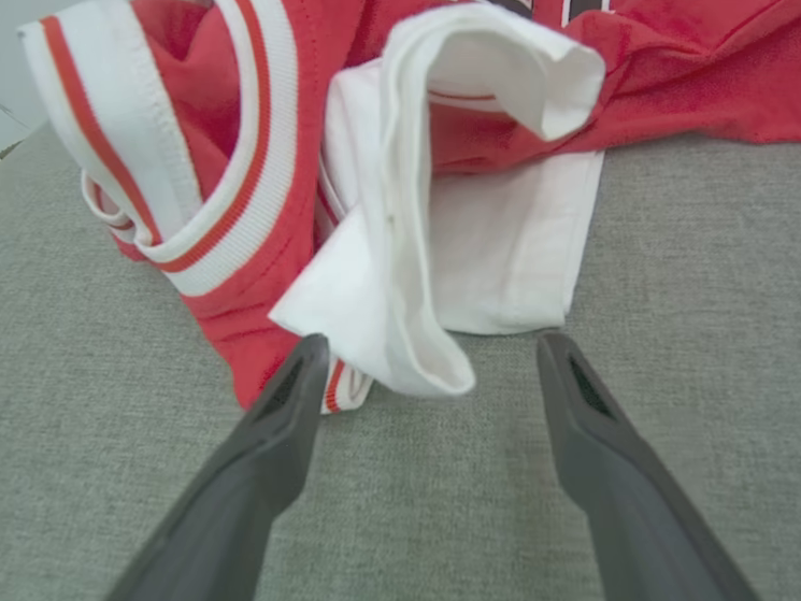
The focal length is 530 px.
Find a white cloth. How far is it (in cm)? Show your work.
Location: (491, 289)
Endpoints: (324, 166), (585, 236)
Span in pixels = √((585 - 324)² + (236 - 166)²) = 270 px
Actual span ≈ 7.9 cm
Depth = focal length · actual span / span in pixels = 530 · 7.9 / 270 = 15.5 cm
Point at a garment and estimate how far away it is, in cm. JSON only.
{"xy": [773, 31], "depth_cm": 16.8}
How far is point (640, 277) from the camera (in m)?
0.152
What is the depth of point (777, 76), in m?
0.173
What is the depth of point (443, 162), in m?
0.171
